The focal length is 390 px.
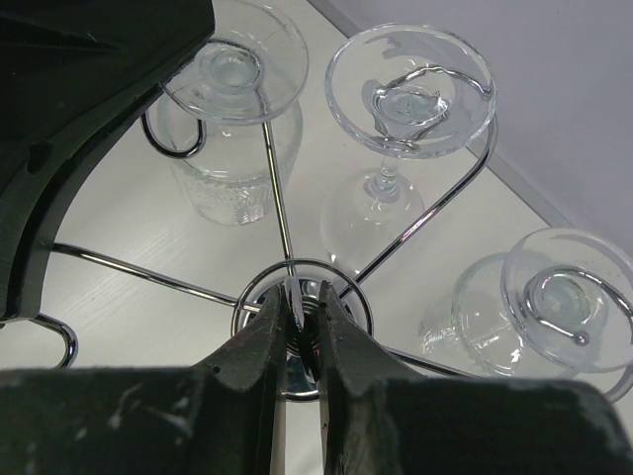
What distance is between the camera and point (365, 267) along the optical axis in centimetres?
48.4

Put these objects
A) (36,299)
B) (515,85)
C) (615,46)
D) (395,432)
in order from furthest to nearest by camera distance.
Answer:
(515,85) → (615,46) → (36,299) → (395,432)

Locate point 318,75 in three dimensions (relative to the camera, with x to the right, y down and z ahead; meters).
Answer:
(0.004, -0.235, 0.550)

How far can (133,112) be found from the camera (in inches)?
5.19

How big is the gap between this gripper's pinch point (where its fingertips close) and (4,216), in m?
0.097

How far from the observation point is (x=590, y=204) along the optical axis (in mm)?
470

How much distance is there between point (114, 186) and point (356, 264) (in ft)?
1.086

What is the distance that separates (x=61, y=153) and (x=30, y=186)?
0.52 inches

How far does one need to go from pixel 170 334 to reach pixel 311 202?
0.237 m

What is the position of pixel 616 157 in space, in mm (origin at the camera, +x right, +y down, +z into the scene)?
(317, -88, 404)

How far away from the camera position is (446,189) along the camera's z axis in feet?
1.686

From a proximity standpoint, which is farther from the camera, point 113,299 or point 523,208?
point 523,208

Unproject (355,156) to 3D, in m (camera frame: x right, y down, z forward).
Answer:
(0.053, -0.113, 0.522)

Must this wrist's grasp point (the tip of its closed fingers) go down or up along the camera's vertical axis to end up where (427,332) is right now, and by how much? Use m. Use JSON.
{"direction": "down", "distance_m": 0.091}

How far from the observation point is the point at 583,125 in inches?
16.08

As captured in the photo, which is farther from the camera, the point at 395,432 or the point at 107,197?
the point at 107,197

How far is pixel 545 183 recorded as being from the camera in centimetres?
50.4

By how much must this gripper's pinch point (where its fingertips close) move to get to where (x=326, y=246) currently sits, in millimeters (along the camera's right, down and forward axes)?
(17, -12, 342)

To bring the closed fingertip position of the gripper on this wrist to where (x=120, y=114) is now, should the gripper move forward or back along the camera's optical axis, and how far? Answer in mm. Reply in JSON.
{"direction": "back", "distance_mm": 22}

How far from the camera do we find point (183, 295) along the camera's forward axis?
0.474m

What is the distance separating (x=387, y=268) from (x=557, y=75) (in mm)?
275

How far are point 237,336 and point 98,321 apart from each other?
1.472ft

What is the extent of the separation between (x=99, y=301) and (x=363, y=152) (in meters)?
0.384

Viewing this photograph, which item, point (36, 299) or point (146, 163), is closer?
point (36, 299)

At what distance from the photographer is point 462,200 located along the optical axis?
511mm

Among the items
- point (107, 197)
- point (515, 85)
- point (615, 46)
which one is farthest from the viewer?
point (107, 197)

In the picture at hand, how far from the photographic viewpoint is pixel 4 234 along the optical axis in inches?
4.20
